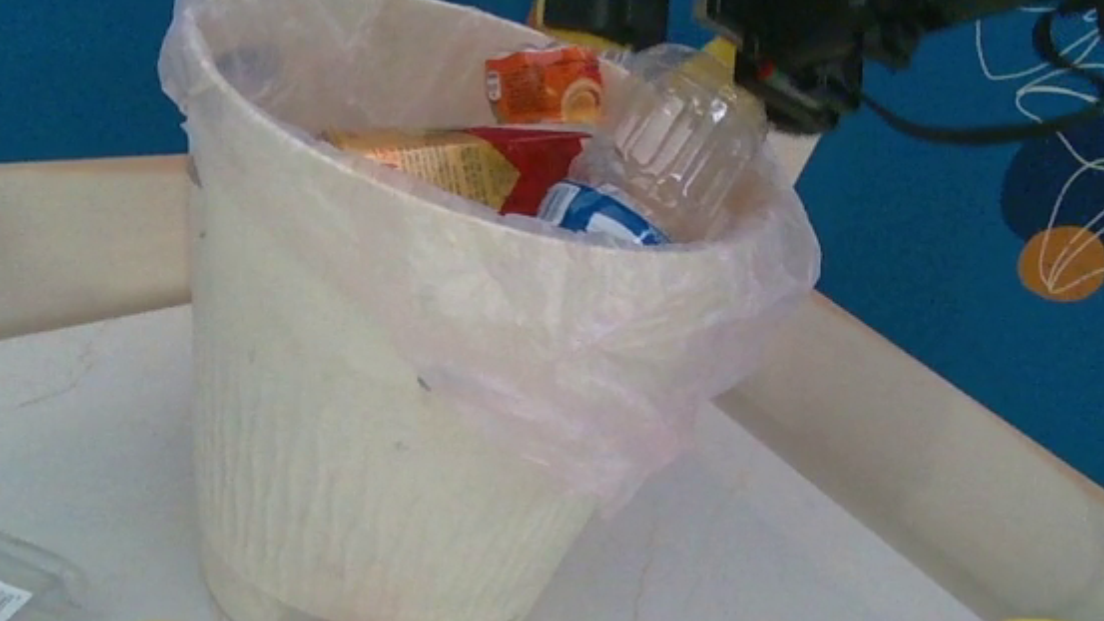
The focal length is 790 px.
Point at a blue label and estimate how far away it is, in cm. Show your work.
Location: (573, 206)
Opposite edges: (544, 200), (648, 221)
Size in pixels = √((648 - 544)² + (221 - 200)²) = 106 px
Physical size ≈ 4.2 cm
Depth = focal length · physical size / size in pixels = 790 · 4.2 / 106 = 31.3 cm
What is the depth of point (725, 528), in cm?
63.1
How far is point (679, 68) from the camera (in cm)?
32.5
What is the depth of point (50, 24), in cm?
44.7
